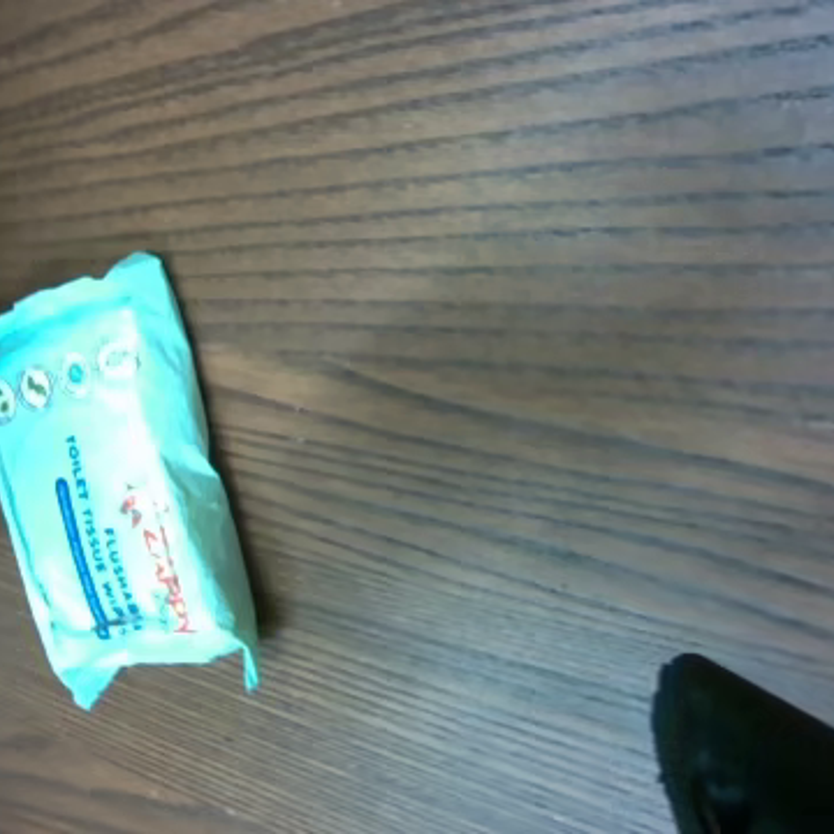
Operator: Left/right offset of the teal packet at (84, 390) with respect to the end effector in metres? Format: JSON Use signs: + is right.
Robot: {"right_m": -0.062}
Operator: Along the viewing direction, how far away is the teal packet in metres? Format: JSON
Robot: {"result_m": 0.208}
